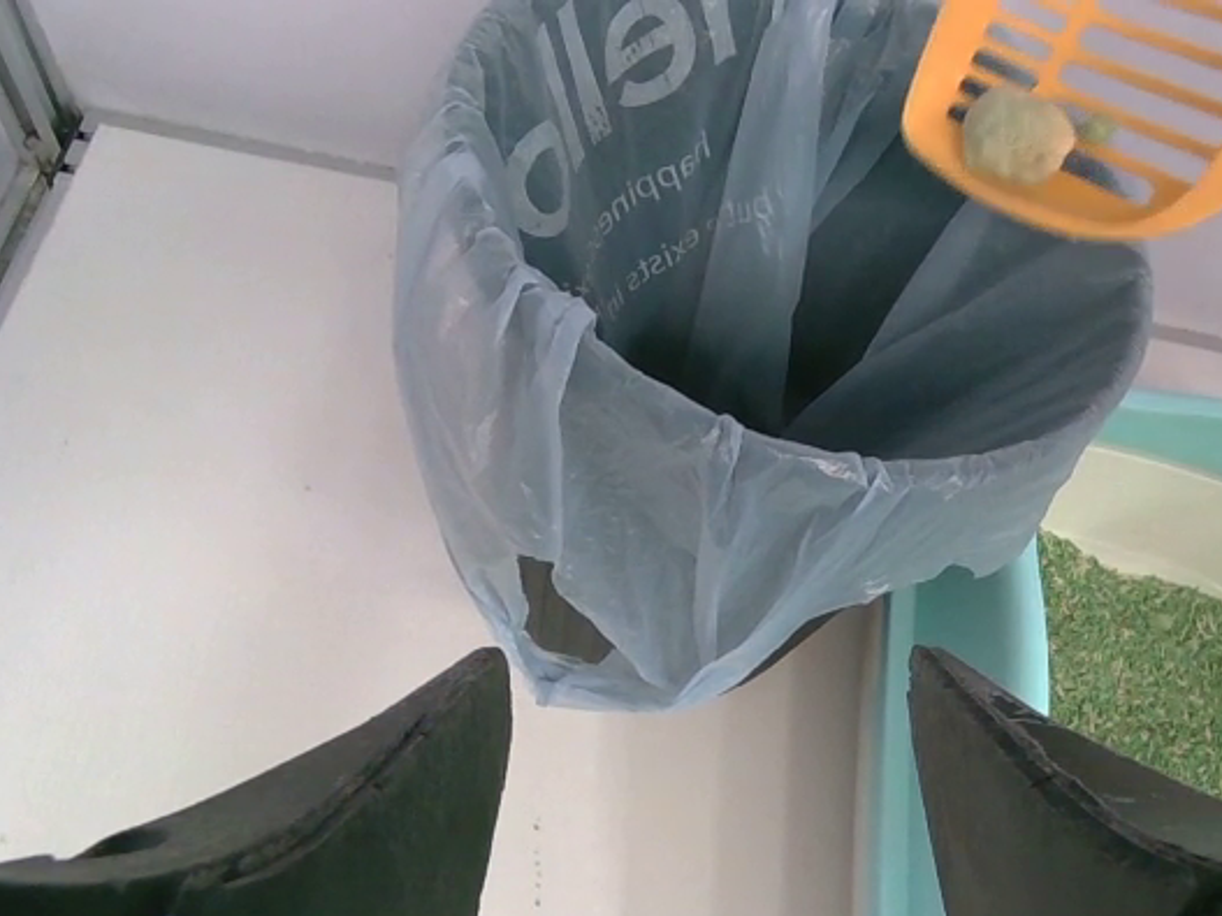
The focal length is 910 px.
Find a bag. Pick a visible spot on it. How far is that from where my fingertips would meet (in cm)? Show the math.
Where the fingertips would meet: pixel (707, 671), depth ≈ 14.9 cm
Bag: pixel (671, 534), depth ≈ 26.4 cm
Ahead = object depth − fingertip depth = 26.4 − 14.9 = 11.5 cm
Right of the fingertips ≈ -1.2 cm
Down from the fingertips ≈ -2.5 cm
Distance = √(ahead² + right² + down²) = √(11.5² + (-1.2)² + (-2.5)²) = 11.8 cm
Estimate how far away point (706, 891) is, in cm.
44.3
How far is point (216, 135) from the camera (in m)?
0.589
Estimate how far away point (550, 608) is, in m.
0.320
